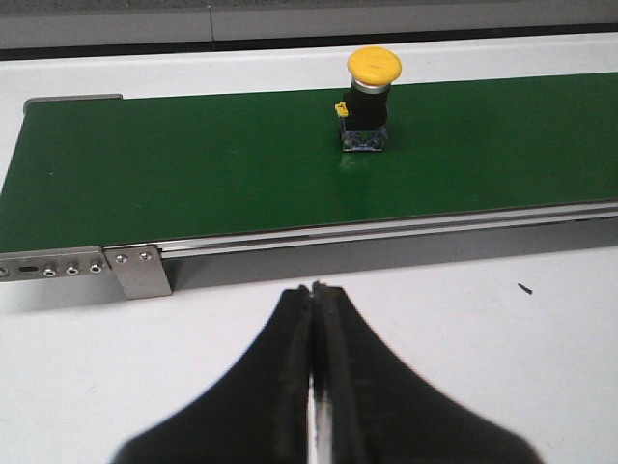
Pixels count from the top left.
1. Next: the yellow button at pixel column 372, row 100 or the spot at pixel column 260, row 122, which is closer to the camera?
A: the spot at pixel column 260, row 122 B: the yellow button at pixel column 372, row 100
B
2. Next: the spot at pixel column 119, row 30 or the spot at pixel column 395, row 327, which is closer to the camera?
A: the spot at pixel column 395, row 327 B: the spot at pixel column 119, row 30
A
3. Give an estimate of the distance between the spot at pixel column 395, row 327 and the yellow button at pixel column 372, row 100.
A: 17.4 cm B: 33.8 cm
A
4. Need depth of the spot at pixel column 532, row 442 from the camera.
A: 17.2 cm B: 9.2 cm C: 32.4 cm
C
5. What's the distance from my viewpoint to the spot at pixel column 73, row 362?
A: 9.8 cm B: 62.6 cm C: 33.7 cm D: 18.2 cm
C
